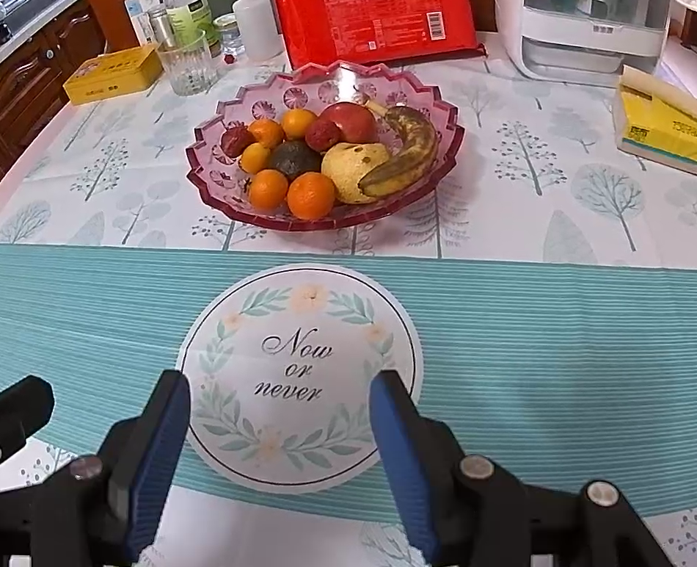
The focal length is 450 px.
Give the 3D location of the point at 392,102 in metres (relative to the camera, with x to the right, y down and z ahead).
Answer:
(0.056, -0.206, 0.487)

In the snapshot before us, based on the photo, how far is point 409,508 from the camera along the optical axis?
0.09 metres

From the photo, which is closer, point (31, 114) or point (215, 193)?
point (215, 193)

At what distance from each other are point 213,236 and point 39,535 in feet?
1.36

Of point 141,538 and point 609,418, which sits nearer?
point 141,538

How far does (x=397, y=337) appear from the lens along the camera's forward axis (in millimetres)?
367

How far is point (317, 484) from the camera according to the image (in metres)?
0.30

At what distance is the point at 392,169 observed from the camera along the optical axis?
37.4 cm

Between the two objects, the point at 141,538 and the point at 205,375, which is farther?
the point at 205,375

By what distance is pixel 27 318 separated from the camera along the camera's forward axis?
406mm

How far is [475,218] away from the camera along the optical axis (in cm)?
43.2

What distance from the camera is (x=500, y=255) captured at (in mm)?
405

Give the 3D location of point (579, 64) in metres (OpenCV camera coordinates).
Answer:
(0.353, -0.309, 0.541)

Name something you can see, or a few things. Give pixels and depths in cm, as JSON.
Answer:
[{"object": "tablecloth", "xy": [607, 344], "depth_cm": 34.0}]

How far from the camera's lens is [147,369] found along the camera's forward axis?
1.195 ft

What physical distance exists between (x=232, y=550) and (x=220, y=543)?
0.01 m

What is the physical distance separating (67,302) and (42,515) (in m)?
0.43

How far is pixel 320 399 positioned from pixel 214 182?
232 mm
